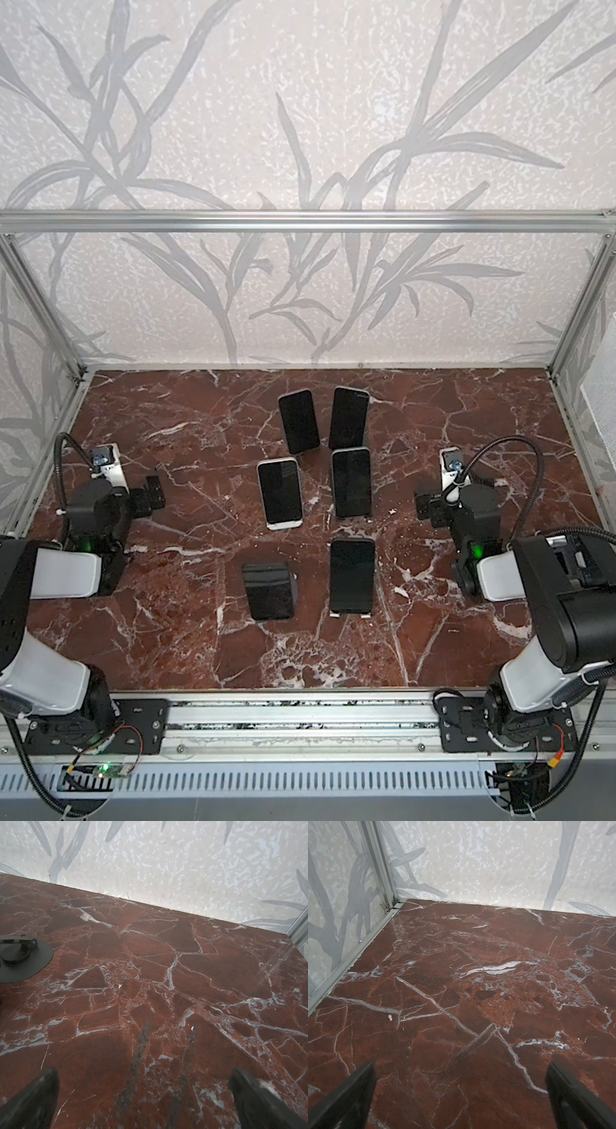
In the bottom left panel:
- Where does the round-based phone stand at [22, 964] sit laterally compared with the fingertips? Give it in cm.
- 15.4 cm to the left
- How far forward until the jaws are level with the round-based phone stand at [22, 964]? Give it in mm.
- About 149 mm
